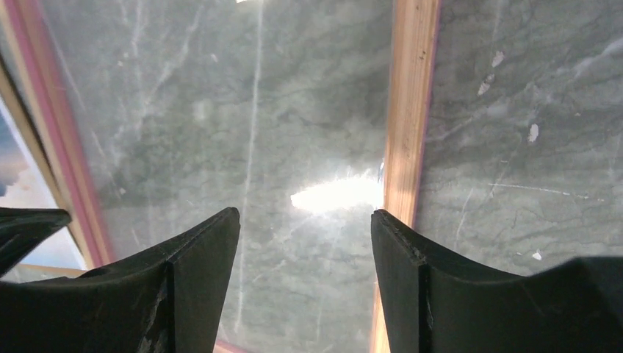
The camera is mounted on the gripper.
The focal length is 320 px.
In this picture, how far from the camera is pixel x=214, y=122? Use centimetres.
22.8 cm
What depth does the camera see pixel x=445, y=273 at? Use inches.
2.8 in
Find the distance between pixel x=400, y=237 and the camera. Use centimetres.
10.3 cm
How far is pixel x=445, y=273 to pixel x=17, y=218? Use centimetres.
36.5 cm
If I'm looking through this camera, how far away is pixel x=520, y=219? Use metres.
0.166 m
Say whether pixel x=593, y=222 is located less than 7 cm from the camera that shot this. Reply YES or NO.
NO
